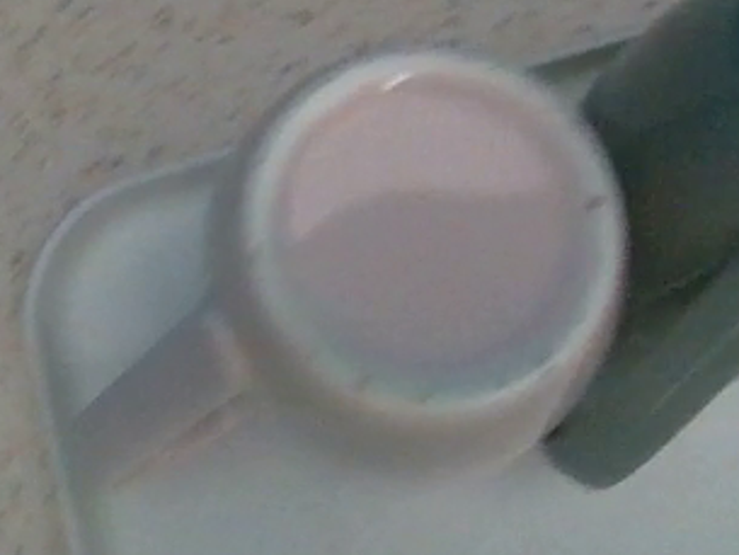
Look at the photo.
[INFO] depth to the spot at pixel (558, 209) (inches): 5.2
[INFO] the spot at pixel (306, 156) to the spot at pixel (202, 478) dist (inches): 4.6
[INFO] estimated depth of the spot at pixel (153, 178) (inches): 9.2
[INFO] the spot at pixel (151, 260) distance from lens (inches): 9.2
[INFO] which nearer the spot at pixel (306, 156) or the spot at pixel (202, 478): spot at pixel (306, 156)
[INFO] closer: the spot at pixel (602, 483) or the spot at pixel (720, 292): spot at pixel (720, 292)
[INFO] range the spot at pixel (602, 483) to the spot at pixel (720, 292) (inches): 2.0
